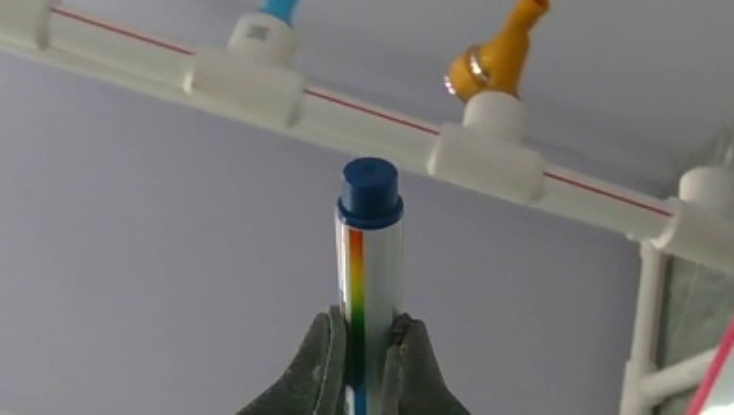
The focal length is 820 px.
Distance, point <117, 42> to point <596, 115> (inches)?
Roughly 23.5 inches.
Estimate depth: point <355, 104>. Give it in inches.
19.0 inches, roughly.
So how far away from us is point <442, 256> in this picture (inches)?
About 36.5 inches.
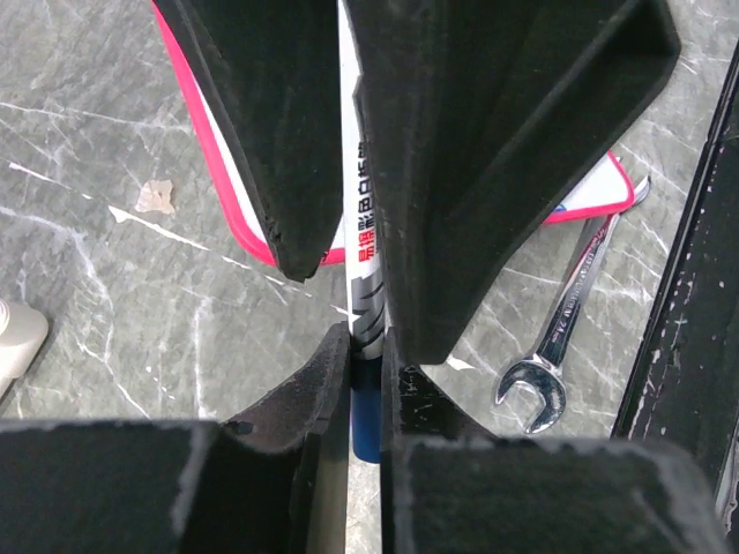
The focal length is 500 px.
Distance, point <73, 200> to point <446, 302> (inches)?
Roughly 17.2 inches.
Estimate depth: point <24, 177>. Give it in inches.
17.7 inches, roughly.
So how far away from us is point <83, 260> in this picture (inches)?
About 16.4 inches.
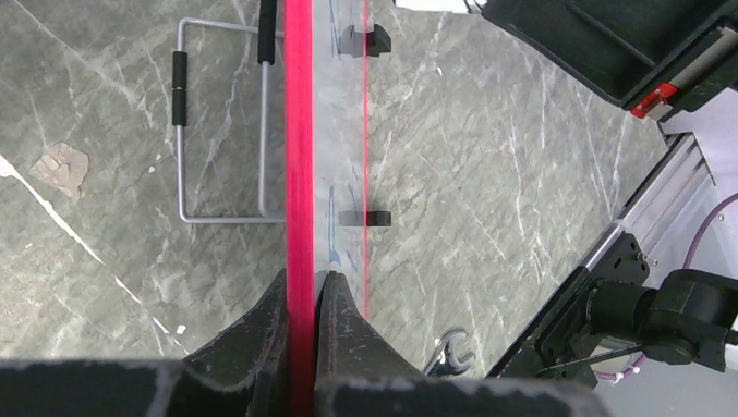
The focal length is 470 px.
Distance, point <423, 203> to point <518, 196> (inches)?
Roughly 4.9 inches.
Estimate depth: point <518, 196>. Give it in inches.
20.3 inches, roughly.
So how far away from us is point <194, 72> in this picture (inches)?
About 13.7 inches.
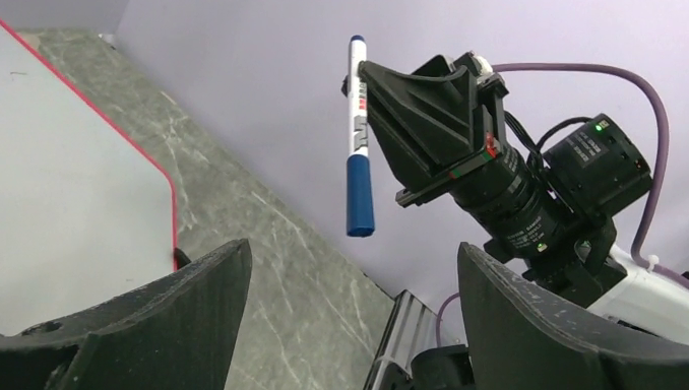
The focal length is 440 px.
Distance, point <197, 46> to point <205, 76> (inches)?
Roughly 2.1 inches.
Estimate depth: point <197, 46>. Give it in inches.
30.8 inches, roughly.
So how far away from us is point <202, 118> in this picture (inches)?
About 32.4 inches.
